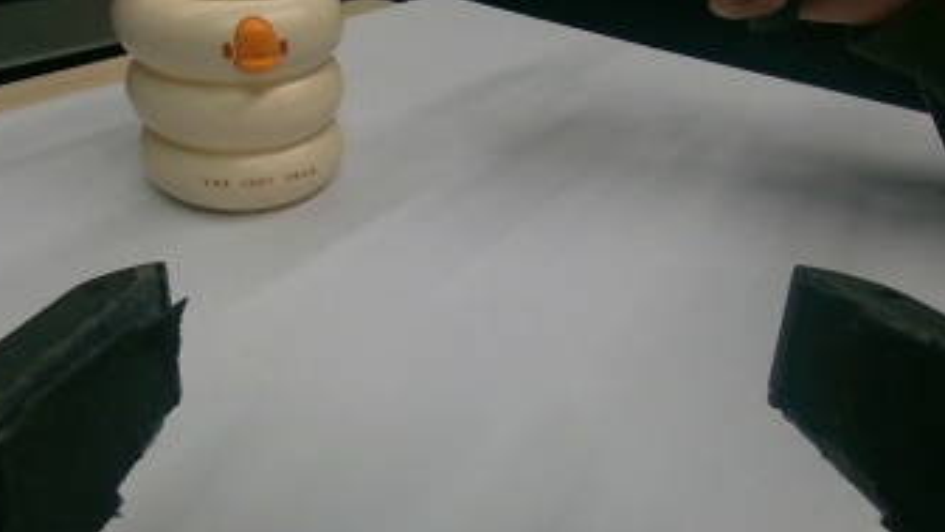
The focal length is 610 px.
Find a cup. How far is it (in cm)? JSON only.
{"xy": [234, 80], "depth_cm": 26.0}
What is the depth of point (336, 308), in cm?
25.4
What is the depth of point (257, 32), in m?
0.249
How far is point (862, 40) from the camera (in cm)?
32.5
